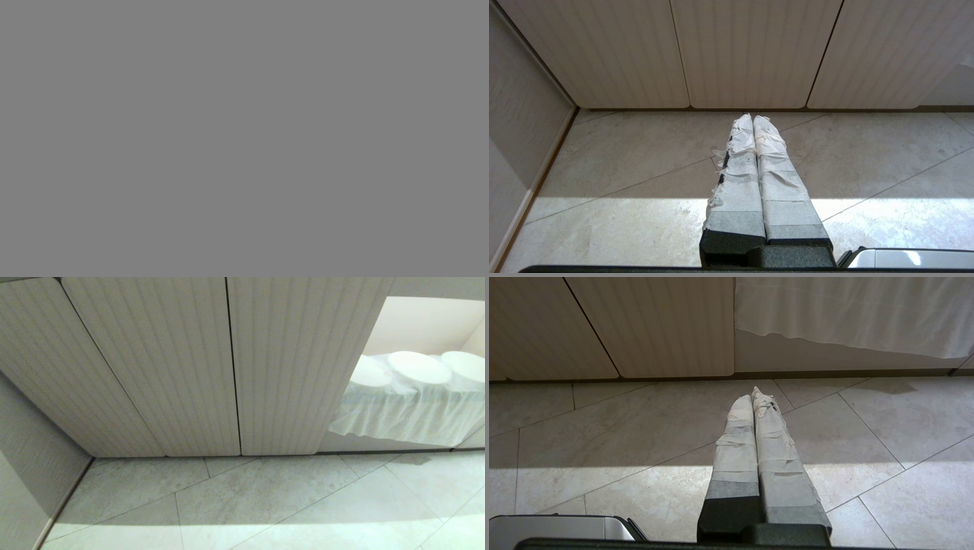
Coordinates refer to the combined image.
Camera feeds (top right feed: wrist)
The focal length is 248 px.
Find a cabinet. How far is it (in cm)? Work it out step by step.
Pixel: (750, 57)
Opposite edges: (681, 54), (822, 54)
Apparent size = 822 - 681 = 141 px
Physical size ≈ 42.5 cm
Distance = focal length · physical size / apparent size = 248 · 42.5 / 141 = 74.8 cm
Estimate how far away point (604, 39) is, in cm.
69.6
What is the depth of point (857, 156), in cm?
87.8
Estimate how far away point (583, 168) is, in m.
0.85
